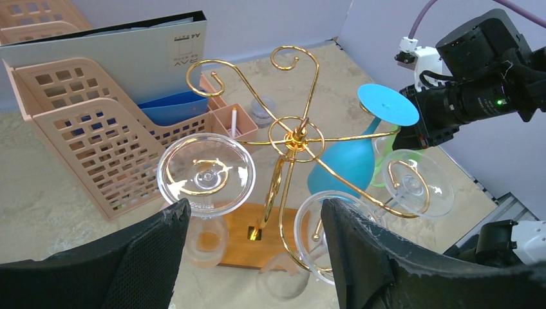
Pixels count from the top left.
Moving straight along its axis, the tool tip reaches the level of the peach perforated organizer at pixel x=109, y=144 after 185 millimetres.
The peach perforated organizer at pixel x=109, y=144 lies to the gripper's left.
